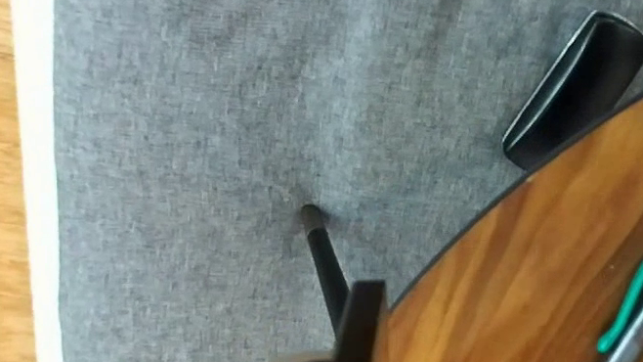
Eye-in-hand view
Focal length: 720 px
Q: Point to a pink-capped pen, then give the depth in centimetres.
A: I can't find the pink-capped pen in this picture.
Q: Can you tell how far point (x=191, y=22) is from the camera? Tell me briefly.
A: Close to 64.7cm.
